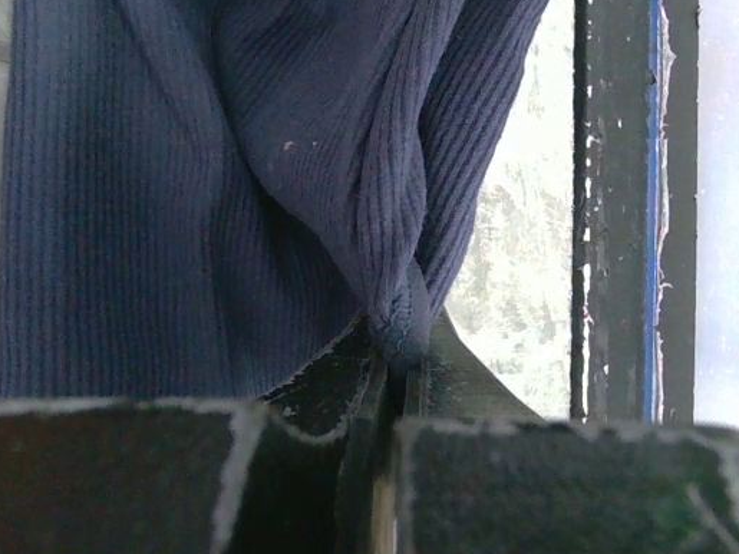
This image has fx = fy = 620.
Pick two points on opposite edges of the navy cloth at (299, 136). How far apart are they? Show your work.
Physical size ~ 9.6 cm
Edge pixels: (6, 134), (498, 139)
Apparent size = sqrt((498 - 6)**2 + (139 - 134)**2) = 492 px
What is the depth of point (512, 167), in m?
0.242
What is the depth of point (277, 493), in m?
0.040
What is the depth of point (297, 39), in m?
0.151
